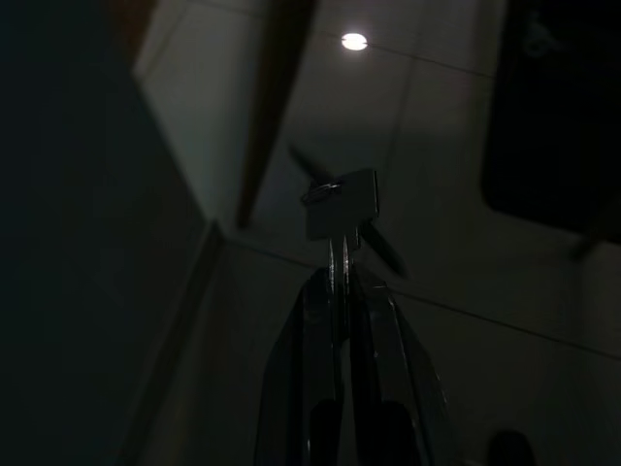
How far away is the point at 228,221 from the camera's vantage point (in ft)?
2.638

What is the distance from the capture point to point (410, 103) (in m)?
0.934

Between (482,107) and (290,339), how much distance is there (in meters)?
1.001

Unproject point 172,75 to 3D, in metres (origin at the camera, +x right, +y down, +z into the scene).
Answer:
(-0.331, -0.372, 0.920)

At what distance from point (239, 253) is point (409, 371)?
0.731 meters

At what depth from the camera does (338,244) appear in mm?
118

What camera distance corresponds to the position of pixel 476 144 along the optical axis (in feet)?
2.956

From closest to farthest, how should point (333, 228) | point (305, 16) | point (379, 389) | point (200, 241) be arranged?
1. point (379, 389)
2. point (333, 228)
3. point (305, 16)
4. point (200, 241)

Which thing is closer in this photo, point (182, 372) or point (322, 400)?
point (322, 400)

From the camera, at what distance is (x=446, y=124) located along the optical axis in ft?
3.008

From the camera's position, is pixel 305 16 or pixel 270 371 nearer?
pixel 270 371

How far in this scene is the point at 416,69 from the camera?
38.09 inches

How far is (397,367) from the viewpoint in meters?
0.073

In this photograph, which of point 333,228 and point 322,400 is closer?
point 322,400

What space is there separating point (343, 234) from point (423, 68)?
98.0 cm

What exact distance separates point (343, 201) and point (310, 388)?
0.067 m

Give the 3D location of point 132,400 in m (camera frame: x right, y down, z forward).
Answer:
(-0.263, 0.248, 0.566)

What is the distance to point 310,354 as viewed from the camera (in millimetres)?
81

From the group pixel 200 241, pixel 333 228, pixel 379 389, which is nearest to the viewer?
pixel 379 389

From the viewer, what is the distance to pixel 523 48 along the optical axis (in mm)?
978

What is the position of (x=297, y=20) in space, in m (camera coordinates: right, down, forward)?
(-0.015, -0.216, 0.397)

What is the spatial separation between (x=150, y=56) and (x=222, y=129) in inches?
10.93

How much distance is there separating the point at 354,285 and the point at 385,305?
1.0 cm
